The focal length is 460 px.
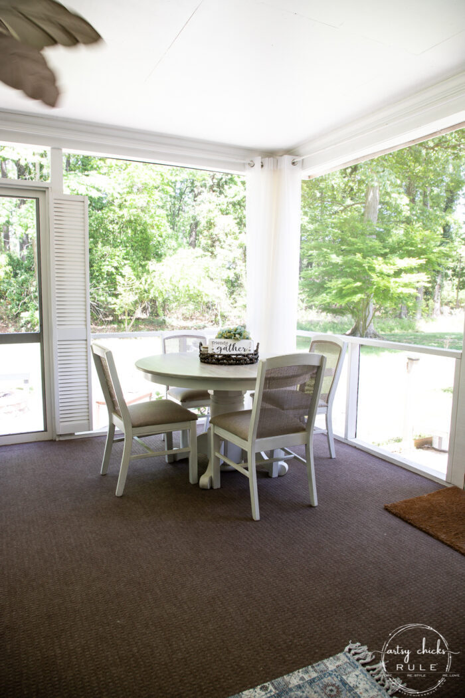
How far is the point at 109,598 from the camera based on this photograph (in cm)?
190

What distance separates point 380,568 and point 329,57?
2700 millimetres

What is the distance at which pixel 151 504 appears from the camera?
109 inches

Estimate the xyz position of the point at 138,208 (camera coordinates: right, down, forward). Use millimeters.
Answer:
(-1540, -2301, 7520)

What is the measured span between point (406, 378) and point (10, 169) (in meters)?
6.33

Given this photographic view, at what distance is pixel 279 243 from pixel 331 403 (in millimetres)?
1606

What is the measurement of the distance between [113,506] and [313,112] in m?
3.06

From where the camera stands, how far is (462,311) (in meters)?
3.28

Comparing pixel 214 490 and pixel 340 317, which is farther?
pixel 340 317

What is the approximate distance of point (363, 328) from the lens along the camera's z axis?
4.21m

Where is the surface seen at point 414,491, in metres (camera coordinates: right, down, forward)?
(1.19, 0.93, 2.99)

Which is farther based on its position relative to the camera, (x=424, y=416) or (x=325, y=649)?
(x=424, y=416)

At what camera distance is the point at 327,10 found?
2139 mm

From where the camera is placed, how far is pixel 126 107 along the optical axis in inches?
132

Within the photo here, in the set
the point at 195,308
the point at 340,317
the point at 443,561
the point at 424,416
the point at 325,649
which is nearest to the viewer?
the point at 325,649

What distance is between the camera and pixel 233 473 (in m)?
3.28

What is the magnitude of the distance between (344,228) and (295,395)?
2833mm

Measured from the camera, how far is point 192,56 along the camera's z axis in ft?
8.58

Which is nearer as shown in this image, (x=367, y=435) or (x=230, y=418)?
(x=230, y=418)

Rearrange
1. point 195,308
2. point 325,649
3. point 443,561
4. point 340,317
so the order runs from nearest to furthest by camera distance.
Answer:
1. point 325,649
2. point 443,561
3. point 340,317
4. point 195,308

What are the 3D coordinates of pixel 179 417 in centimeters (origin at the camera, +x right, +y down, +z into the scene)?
(-34, 44, 296)

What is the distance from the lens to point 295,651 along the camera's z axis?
1635 millimetres

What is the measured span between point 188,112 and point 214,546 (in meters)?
3.00
